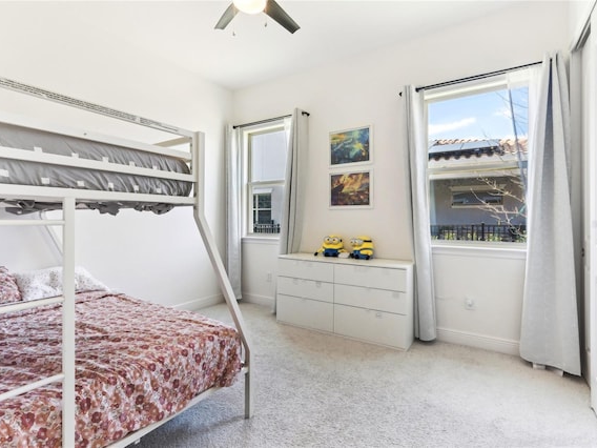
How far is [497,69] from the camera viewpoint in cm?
271

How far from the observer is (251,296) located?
4.21 metres

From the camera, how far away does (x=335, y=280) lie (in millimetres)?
3071

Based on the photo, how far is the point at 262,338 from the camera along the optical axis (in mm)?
2995

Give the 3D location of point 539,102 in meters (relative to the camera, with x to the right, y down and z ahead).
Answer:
(1.77, -0.89, 2.40)

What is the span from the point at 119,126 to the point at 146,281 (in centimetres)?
158

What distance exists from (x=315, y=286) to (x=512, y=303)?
1660 millimetres

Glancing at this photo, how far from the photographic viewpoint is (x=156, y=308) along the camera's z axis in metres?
2.12

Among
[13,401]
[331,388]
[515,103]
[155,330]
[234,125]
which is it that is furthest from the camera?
[234,125]

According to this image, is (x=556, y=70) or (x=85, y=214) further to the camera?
(x=85, y=214)

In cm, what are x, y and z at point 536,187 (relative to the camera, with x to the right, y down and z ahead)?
(175, -27, 241)

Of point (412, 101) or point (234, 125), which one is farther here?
point (234, 125)

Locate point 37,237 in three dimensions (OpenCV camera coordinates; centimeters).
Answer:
(-212, 11, 258)

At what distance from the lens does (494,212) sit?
2820 mm

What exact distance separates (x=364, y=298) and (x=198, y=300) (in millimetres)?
2073

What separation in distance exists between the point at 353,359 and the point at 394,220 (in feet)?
4.52

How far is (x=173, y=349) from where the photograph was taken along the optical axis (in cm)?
151

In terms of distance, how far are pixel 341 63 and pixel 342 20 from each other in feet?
2.29

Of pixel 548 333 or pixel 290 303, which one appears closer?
pixel 548 333

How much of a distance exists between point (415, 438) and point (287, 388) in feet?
2.66

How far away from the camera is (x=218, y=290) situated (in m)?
4.15

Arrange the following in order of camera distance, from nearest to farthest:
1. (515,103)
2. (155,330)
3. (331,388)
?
1. (155,330)
2. (331,388)
3. (515,103)

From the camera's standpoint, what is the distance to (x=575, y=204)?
7.78 ft
